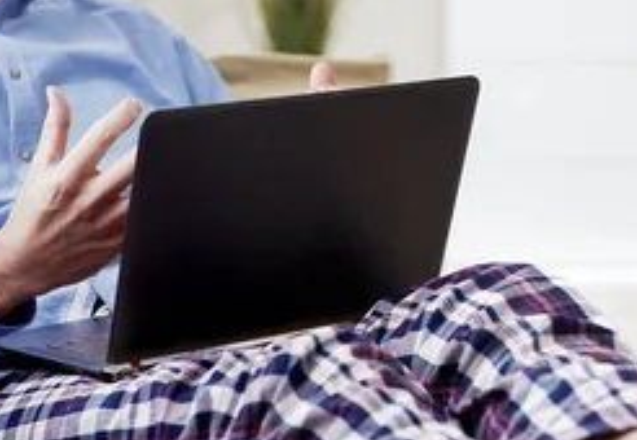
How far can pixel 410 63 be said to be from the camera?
4.94 metres

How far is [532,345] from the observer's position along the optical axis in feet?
4.21

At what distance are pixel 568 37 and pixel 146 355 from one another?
3.19m

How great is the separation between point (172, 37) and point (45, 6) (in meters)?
0.17

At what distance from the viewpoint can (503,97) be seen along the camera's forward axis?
4512 millimetres

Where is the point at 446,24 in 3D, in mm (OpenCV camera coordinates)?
(342, -522, 4748)

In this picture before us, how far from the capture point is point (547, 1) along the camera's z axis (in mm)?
4469

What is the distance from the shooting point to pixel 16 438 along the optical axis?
1.41 m

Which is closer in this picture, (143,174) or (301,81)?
(143,174)

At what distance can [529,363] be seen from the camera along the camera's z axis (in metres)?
1.26

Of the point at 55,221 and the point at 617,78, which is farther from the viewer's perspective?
the point at 617,78

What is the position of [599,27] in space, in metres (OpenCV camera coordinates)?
(0.71, -0.49, 4.47)

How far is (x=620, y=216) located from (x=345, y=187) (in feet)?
10.2

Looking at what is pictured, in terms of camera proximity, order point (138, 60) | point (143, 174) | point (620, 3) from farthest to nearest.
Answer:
point (620, 3)
point (138, 60)
point (143, 174)

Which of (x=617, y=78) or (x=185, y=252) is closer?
(x=185, y=252)

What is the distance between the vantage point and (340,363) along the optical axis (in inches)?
50.4

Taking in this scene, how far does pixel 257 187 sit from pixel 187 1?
359cm

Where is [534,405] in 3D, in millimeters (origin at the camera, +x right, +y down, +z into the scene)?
(150, 128, 1230)

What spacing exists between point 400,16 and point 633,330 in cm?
138

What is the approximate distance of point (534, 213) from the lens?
4.55 metres

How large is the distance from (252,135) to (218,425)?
0.77 feet

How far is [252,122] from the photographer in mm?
1393

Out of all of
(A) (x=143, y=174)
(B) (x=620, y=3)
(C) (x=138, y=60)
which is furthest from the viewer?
(B) (x=620, y=3)
